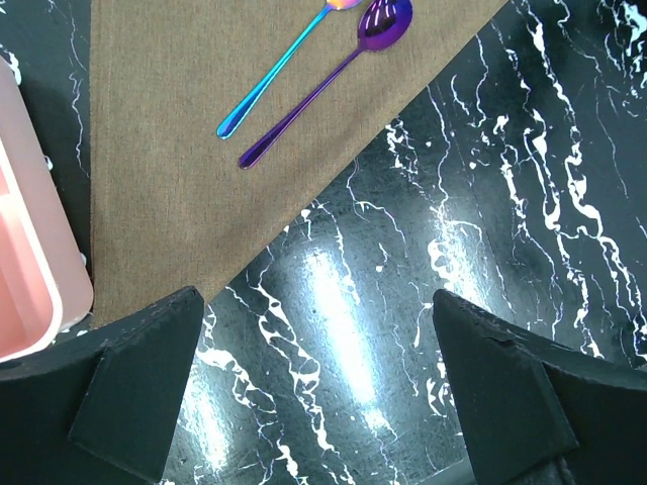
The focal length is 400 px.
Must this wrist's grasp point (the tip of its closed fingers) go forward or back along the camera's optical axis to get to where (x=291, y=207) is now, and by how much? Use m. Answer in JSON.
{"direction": "forward", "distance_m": 0.186}

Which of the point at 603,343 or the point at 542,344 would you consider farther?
the point at 603,343

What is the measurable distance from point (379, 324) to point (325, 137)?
172 mm

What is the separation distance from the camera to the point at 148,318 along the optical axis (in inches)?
4.14

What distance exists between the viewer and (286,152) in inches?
13.27

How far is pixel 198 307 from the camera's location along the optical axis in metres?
0.144

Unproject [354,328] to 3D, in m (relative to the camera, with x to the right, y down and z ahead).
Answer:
(0.026, 0.073, 0.348)

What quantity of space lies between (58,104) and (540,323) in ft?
1.540

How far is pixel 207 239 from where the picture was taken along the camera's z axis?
0.321 m

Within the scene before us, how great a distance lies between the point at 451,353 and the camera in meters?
0.130

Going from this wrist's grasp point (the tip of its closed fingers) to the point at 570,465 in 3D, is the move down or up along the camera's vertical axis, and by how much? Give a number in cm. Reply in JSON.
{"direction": "down", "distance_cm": 2.1}

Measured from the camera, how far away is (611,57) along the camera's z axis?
414 millimetres

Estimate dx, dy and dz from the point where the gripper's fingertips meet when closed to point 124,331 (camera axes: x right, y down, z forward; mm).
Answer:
(-47, 2, -54)

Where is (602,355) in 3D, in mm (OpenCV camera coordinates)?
(284, 112, 400)

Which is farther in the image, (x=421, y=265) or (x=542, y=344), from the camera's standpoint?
(x=421, y=265)

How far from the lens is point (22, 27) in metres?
0.304

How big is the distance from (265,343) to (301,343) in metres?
0.031

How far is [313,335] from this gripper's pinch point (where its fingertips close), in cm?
20.0

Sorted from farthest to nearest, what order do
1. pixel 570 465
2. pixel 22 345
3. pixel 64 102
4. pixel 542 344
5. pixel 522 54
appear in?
pixel 522 54 → pixel 64 102 → pixel 22 345 → pixel 542 344 → pixel 570 465

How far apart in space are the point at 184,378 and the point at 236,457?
0.776 ft

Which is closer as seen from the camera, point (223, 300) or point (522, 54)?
point (223, 300)

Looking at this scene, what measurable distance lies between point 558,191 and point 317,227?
251mm

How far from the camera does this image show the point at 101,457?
0.080 m

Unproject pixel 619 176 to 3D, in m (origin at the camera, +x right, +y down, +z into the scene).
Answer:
(0.310, -0.074, 0.411)

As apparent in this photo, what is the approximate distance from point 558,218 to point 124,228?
0.403m

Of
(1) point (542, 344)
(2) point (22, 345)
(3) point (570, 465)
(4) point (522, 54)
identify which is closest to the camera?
(3) point (570, 465)

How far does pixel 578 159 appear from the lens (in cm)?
40.2
